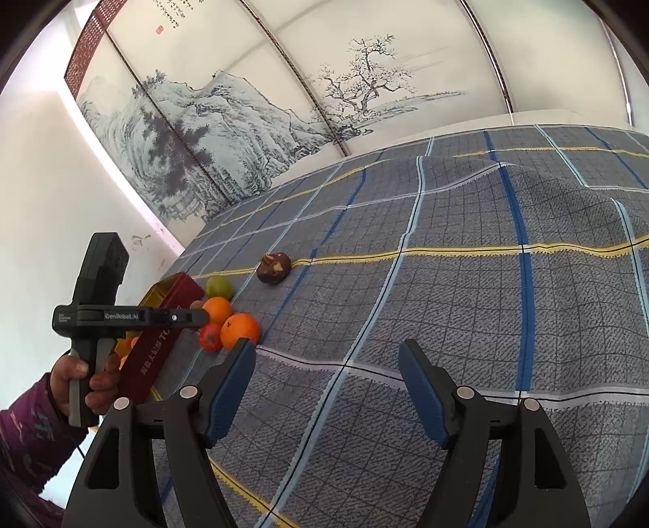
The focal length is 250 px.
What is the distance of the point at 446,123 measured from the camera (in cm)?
49.1

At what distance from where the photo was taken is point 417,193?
0.880 feet

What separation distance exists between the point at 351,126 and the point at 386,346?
0.642 metres

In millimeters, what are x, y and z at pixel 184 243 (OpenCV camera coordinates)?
(-734, -167, 1149)

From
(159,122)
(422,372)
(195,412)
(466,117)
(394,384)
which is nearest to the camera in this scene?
(195,412)

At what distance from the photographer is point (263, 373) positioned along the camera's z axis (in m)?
0.185

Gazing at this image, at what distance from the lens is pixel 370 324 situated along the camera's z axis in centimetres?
17.1

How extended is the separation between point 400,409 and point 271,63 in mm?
790

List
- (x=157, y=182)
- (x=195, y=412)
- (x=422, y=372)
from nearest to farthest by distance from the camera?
(x=195, y=412)
(x=422, y=372)
(x=157, y=182)

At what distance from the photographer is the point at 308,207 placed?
402 mm

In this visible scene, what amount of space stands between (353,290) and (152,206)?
1243mm

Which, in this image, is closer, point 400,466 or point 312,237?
point 400,466

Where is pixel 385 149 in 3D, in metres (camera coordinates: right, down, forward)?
(0.122, -0.254, 0.449)

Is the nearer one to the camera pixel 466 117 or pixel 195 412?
pixel 195 412

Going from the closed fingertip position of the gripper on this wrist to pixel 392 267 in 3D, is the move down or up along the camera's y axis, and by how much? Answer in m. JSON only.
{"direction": "up", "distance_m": 0.043}

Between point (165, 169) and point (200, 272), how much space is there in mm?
699

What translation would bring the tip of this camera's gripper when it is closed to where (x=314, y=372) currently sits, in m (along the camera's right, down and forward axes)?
(-0.008, 0.030, 0.034)

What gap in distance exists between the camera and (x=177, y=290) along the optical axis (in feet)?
1.098

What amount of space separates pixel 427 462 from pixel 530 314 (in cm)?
10.0

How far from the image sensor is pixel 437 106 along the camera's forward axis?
1.538 ft

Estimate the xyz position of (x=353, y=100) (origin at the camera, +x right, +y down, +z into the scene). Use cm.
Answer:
(7.5, -46.1, 54.0)

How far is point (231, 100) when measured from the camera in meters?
0.597

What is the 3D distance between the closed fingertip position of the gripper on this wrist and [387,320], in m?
0.056

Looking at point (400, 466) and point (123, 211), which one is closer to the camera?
point (400, 466)

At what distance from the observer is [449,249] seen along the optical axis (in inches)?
7.14

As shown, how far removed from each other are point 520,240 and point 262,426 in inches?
9.19

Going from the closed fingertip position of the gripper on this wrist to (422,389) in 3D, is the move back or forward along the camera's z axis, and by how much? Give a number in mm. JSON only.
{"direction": "back", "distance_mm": 48}
